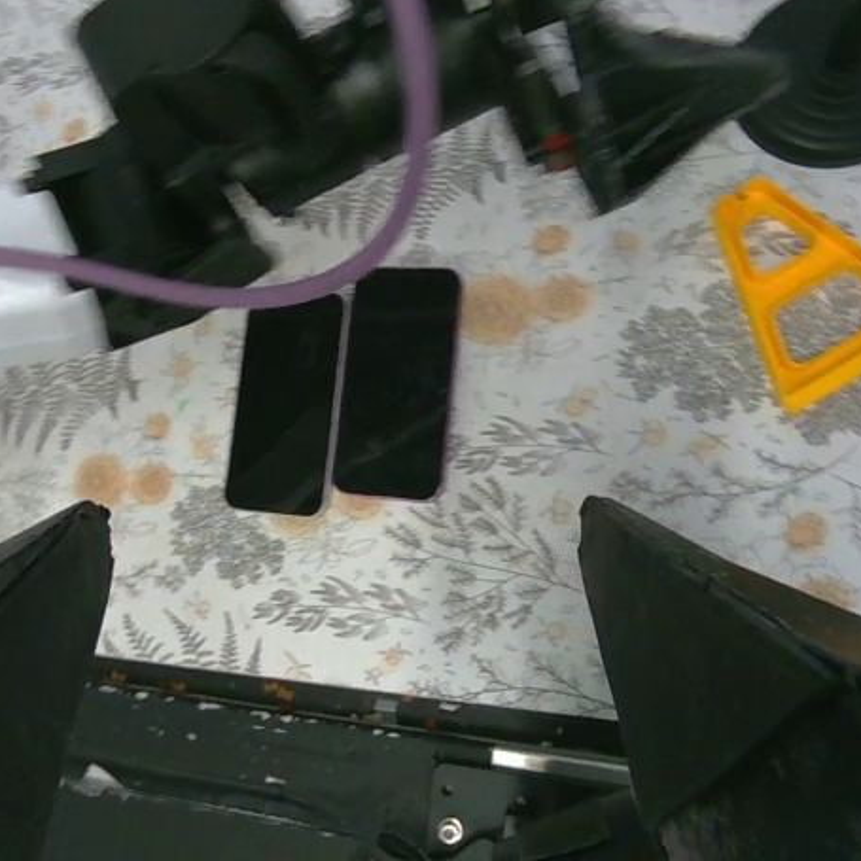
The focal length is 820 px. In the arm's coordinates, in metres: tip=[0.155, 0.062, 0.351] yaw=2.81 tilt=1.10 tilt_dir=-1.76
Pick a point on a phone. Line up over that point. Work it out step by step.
Phone: at (404, 301)
Going straight down, the gripper lands at: (520, 564)
Gap right in the image: about -0.064 m
Gap up in the image: about 0.163 m
Image right, in the arm's axes = (cos(yaw), sin(yaw)) = (cos(2.81), sin(2.81)) = (-0.946, 0.326)
Image up, in the arm's axes = (-sin(yaw), cos(yaw)) = (-0.326, -0.946)
Move = gap right * image right + gap up * image up = -0.064 * (-0.946, 0.326) + 0.163 * (-0.326, -0.946) = (0.007, -0.175) m
Goal = tip + move = (0.155, 0.062) + (0.007, -0.175) = (0.162, -0.113) m
Length of the move = sqrt(0.007^2 + (-0.175)^2) = 0.175 m
Lined up before the move (within 0.02 m)? 0.175 >= 0.02, so no
